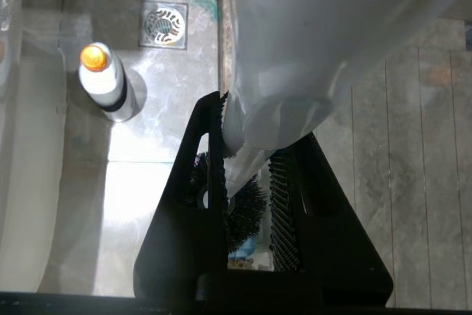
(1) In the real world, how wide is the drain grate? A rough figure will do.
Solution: Roughly 10cm.
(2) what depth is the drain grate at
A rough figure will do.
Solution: 76cm from the camera.
